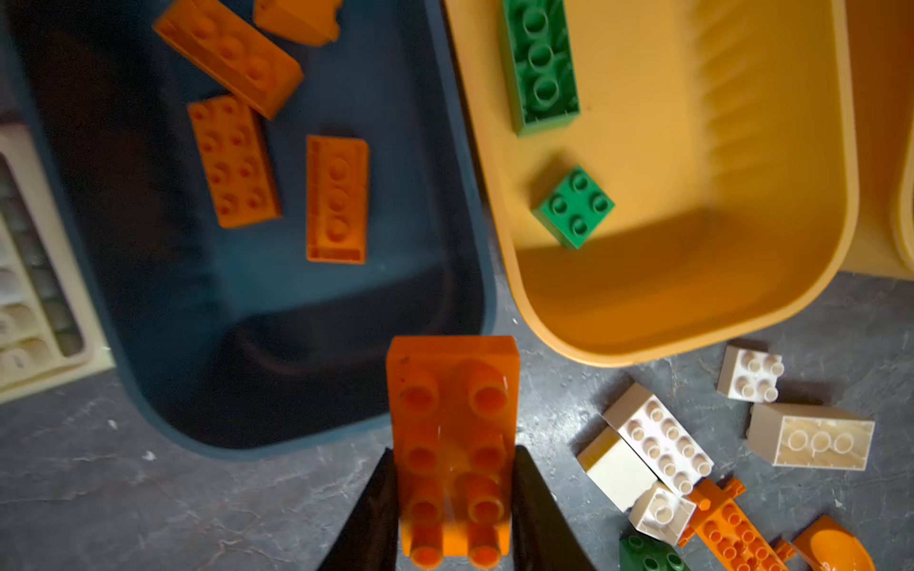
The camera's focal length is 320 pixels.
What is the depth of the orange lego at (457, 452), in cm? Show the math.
Physical size ≈ 2.8 cm
Endpoints: (397, 453), (515, 452)
Size in pixels = √((515 − 397)² + (453 − 452)²) = 118 px
Distance from the camera = focal length × physical size / size in pixels = 320 × 2.8 / 118 = 7.6 cm
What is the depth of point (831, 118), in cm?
14.4
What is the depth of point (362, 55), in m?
0.183
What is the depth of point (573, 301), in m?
0.204
